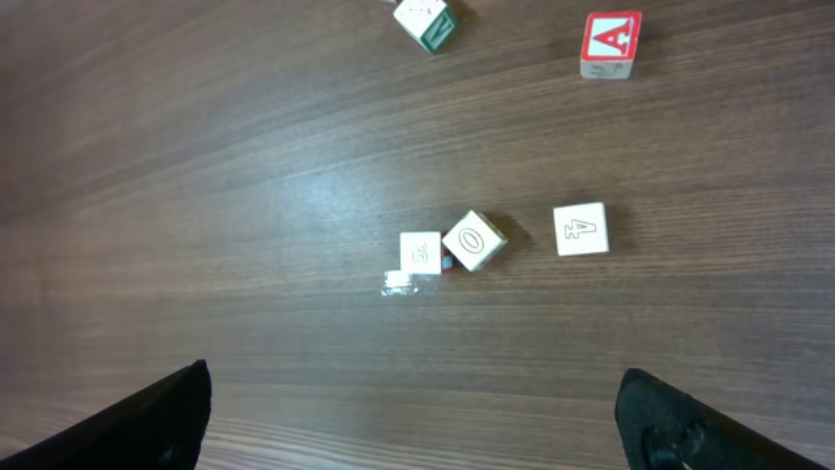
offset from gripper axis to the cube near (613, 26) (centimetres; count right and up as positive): 11.9, 7.9
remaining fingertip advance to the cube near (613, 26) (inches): 8.3
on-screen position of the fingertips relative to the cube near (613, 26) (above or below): below
